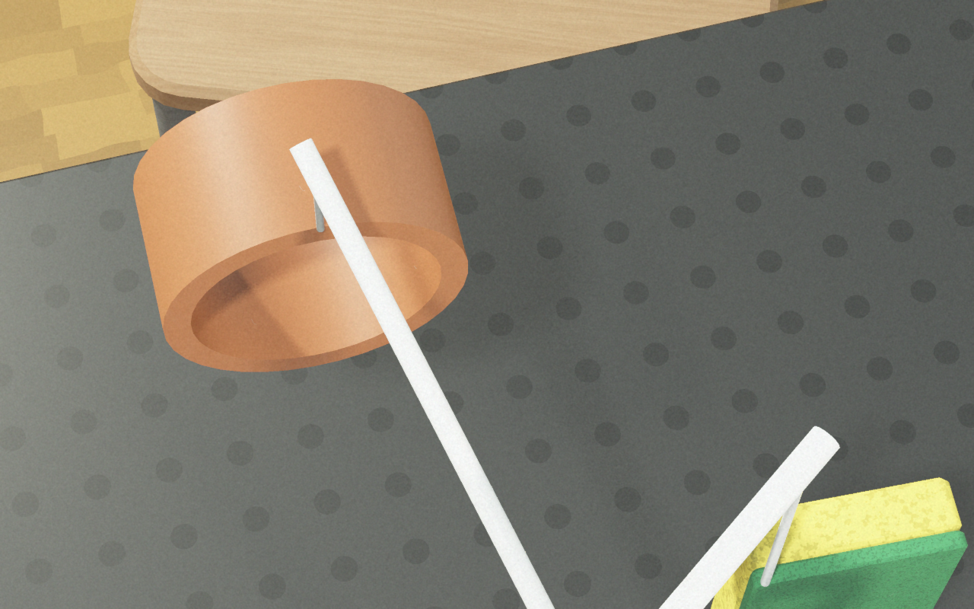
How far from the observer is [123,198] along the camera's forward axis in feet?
3.726

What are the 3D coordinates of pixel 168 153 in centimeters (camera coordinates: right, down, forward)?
(-9.3, -4.4, 73.2)

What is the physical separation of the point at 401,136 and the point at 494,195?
0.405 m

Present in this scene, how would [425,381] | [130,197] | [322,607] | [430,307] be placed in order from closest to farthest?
[425,381], [430,307], [322,607], [130,197]

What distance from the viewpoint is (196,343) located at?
2.473 ft

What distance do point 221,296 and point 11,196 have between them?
15.12 inches

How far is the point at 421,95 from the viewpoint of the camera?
1161 mm

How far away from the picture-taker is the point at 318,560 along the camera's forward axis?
106.3cm

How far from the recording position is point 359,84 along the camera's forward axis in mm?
735

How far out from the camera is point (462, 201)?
1138 millimetres

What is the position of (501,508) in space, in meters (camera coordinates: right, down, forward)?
(0.004, 0.055, 0.680)

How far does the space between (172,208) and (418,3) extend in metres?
1.018

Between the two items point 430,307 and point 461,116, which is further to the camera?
point 461,116

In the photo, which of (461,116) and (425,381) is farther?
(461,116)

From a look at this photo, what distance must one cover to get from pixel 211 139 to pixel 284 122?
2.2 centimetres

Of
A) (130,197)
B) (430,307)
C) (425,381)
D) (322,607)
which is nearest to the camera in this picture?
(425,381)

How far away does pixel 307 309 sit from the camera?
2.586ft

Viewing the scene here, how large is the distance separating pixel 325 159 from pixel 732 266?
439 mm

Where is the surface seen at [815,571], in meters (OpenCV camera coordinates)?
(0.105, 0.085, 0.802)

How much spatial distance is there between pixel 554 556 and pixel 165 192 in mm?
382

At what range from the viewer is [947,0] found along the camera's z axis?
1.189 meters

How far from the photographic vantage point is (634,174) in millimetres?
1145

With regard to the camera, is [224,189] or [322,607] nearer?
[224,189]
